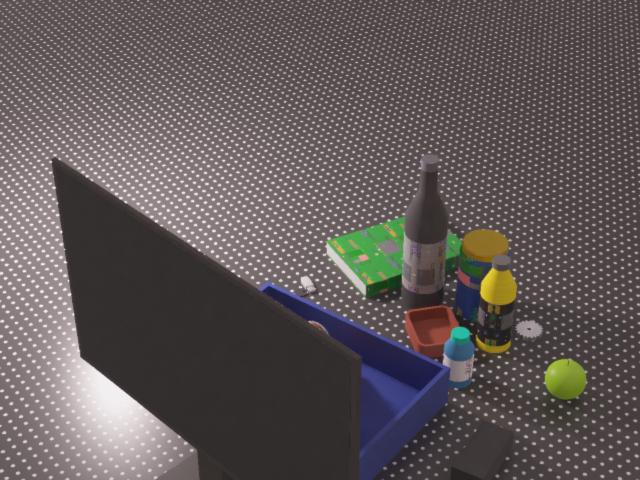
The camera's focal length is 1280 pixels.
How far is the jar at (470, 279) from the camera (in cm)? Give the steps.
True size ≈ 16.1 cm
Opposite edges: (456, 309), (494, 231)
Size in pixels = sqrt((494 - 456)^2 + (309 - 231)^2) = 87 px
Distance = focal length * true size / size in pixels = 1280 * 16.1 / 87 = 236.9 cm
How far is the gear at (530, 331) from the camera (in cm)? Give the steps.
True size ≈ 4.7 cm
Opposite edges: (515, 327), (541, 334)
Size in pixels = sqrt((541 - 515)^2 + (334 - 327)^2) = 27 px
Distance = focal length * true size / size in pixels = 1280 * 4.7 / 27 = 222.8 cm
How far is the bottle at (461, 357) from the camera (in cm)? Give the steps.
True size ≈ 4.9 cm
Opposite edges: (443, 357), (473, 357)
Size in pixels = 473 - 443 = 30 px
Distance = focal length * true size / size in pixels = 1280 * 4.9 / 30 = 209.1 cm
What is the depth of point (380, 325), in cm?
228.1
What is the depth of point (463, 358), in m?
2.11
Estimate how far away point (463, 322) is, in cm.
228.7
